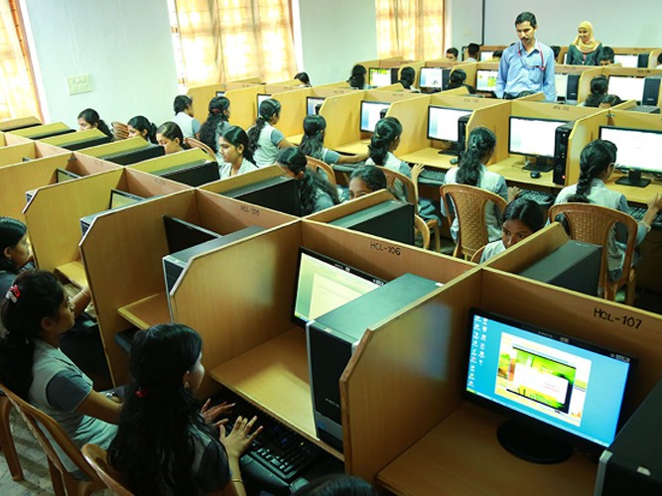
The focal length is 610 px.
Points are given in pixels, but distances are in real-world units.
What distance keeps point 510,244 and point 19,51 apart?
18.5ft

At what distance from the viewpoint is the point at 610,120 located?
3.99m

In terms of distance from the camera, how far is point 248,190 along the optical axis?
2660mm

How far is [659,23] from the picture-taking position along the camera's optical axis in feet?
30.1

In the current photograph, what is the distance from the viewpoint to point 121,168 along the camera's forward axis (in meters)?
3.12

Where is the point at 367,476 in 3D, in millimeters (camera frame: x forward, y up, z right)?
(1495, -563, 90)

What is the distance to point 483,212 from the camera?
10.8 ft

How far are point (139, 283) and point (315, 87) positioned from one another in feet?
12.9

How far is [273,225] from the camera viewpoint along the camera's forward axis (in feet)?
7.64

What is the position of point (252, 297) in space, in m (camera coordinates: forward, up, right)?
(2.09, -0.17, -0.27)

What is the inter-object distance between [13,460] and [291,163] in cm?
175

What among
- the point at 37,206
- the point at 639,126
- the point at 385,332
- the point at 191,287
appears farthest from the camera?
the point at 639,126

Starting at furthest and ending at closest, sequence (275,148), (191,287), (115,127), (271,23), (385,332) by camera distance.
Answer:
(271,23) > (115,127) > (275,148) > (191,287) > (385,332)

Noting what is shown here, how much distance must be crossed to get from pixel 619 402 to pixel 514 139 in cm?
333

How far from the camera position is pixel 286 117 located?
5890 millimetres

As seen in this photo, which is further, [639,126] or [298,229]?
[639,126]

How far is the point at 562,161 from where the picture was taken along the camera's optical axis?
3.85 meters

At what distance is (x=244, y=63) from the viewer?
7860mm

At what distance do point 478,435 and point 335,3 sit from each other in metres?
7.98

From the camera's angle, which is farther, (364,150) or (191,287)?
(364,150)

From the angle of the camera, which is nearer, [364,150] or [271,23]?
[364,150]

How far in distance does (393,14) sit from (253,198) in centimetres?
800

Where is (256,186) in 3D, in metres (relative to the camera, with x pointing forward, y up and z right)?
(2.72, 0.27, -0.33)
